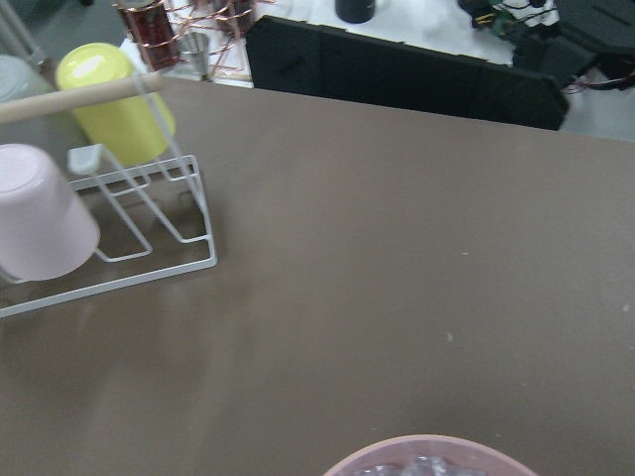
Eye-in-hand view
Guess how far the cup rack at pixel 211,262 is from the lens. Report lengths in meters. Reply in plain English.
0.440 metres or so.
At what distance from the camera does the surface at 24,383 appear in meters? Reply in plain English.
Estimated at 0.395 metres.
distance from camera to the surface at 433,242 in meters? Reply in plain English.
The surface at 433,242 sits about 0.452 metres away.
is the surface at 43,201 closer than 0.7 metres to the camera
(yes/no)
yes
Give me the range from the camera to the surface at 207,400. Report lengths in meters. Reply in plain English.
I'd estimate 0.385 metres.
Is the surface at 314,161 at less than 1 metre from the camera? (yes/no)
yes
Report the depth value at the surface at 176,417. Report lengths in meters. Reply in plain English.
About 0.379 metres.
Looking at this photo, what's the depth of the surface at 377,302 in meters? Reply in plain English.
0.423 metres from the camera.
